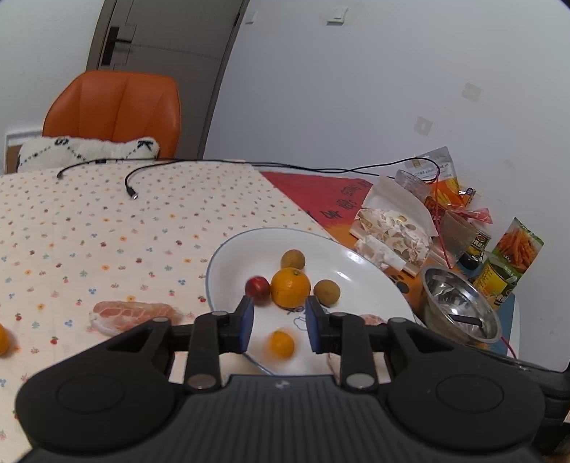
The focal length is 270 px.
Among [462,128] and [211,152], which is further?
[211,152]

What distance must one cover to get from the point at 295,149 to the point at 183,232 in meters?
0.933

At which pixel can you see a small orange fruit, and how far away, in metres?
[281,344], 0.200 metres

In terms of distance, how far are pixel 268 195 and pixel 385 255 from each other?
0.235 m

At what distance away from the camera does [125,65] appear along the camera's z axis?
1119 mm

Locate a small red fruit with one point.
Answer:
[257, 285]

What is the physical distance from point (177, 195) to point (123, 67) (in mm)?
1380

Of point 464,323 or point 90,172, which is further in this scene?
point 90,172

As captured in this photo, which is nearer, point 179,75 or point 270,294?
point 270,294

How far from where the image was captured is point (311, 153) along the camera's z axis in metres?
1.091

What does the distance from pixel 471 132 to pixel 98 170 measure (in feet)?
3.016

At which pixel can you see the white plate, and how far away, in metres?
(226,257), 0.247 metres

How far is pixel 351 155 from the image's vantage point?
950mm

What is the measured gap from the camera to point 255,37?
127.5 cm

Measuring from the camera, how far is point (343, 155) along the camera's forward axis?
0.974 metres

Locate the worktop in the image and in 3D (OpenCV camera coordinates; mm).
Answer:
(84,232), at (-230, -1, 249)

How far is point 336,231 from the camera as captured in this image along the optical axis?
0.458m

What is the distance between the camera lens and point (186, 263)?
27.1cm

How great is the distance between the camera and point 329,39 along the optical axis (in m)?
0.926

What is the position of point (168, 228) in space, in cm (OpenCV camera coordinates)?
(-14.3, -0.4, 31.0)

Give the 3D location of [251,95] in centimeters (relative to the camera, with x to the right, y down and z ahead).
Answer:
(-18.3, -75.1, 135.2)
